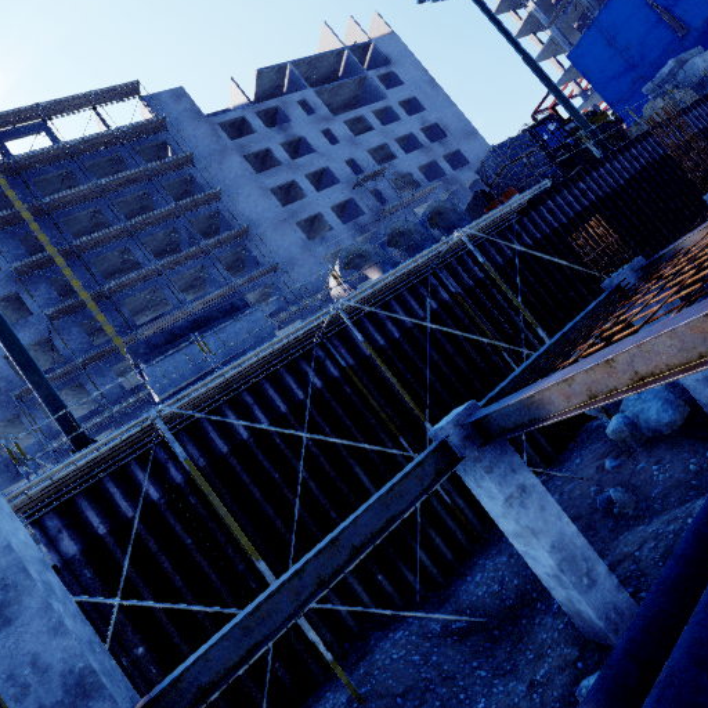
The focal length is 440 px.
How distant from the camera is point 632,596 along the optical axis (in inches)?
228

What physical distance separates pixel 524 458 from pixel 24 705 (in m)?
10.2

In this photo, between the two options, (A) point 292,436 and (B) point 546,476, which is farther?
(B) point 546,476

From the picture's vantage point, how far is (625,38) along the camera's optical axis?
147ft

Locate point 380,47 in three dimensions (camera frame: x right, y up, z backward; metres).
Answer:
(3.31, 35.52, -53.56)

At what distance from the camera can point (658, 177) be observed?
17.6 metres

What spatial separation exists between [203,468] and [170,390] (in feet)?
14.3

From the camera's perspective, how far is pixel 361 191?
4456 cm

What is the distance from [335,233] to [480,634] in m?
38.2

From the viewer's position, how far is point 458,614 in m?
7.90

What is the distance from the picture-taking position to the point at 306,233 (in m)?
45.3

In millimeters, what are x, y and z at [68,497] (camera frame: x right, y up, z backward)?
(-5079, -2581, -8030)

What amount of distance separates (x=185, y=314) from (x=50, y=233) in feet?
37.8

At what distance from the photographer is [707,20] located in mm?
39306

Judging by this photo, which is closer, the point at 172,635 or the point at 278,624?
the point at 278,624

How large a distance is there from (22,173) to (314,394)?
1483 inches

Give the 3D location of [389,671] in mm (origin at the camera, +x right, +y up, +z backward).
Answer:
(595, -5284, -7047)

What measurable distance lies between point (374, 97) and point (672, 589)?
2255 inches

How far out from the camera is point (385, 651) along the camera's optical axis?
7.48 m

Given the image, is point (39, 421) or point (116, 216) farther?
point (116, 216)

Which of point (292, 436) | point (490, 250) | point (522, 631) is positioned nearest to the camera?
point (522, 631)

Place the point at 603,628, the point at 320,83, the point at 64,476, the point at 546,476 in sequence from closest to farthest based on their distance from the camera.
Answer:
the point at 603,628 → the point at 64,476 → the point at 546,476 → the point at 320,83

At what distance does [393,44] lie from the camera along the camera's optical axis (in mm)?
54414
